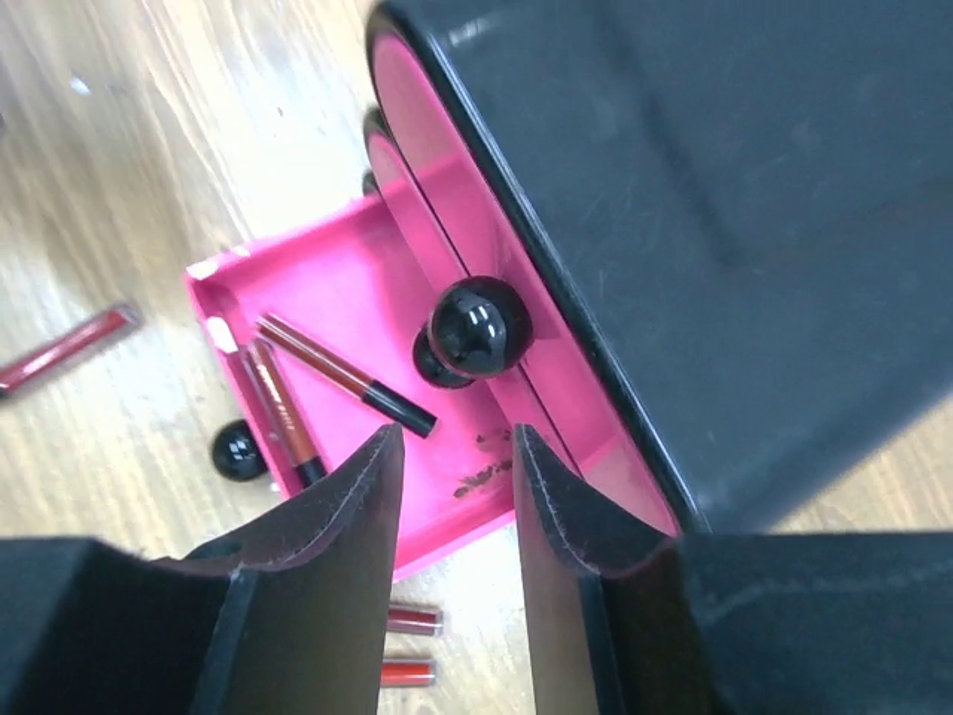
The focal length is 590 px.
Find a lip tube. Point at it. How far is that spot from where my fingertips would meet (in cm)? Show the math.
Where the fingertips would meet: at (456, 438), depth ≈ 14.9 cm
Lip tube: at (289, 338), depth ≈ 29.3 cm
Ahead = object depth - fingertip depth = 29.3 - 14.9 = 14.4 cm
Right of the fingertips ≈ -9.0 cm
Down from the fingertips ≈ -3.1 cm
Straight-line distance = sqrt(ahead^2 + right^2 + down^2) = sqrt(14.4^2 + (-9.0)^2 + (-3.1)^2) = 17.3 cm
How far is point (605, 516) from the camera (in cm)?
8.7
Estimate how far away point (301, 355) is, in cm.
29.3
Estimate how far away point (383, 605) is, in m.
0.116
